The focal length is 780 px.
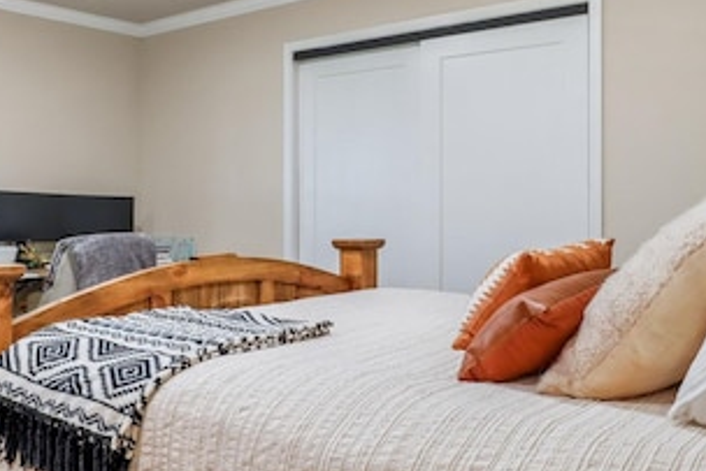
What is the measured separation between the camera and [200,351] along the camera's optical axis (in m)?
1.76

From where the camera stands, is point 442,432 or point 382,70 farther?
point 382,70

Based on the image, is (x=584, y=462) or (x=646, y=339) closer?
(x=584, y=462)

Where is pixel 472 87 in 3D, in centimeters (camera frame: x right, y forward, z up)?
(60, 409, 77)

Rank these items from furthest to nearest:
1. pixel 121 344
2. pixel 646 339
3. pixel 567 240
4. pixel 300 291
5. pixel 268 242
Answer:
pixel 268 242
pixel 567 240
pixel 300 291
pixel 121 344
pixel 646 339

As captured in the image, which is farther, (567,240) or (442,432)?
(567,240)

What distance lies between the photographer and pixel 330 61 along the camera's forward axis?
15.3ft

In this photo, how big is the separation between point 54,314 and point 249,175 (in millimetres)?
2900

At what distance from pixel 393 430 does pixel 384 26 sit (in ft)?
10.8

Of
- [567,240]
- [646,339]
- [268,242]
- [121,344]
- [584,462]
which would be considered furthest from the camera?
[268,242]

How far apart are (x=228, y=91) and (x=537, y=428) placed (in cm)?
406

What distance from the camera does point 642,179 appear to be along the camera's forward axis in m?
3.60

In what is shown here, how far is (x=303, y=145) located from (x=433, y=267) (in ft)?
3.85

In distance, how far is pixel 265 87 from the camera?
192 inches

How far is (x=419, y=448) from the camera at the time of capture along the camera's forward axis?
1315 millimetres

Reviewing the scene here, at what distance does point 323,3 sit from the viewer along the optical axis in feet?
15.0

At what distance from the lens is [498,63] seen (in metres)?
4.01

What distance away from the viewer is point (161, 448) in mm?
1572

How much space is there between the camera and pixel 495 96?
13.2 ft

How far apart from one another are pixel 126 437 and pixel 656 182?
274cm

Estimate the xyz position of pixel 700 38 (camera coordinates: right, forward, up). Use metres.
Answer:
(1.43, 3.43, 0.83)

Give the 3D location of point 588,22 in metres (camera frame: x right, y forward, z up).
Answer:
(1.07, 3.72, 0.99)

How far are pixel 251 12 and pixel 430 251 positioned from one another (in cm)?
194
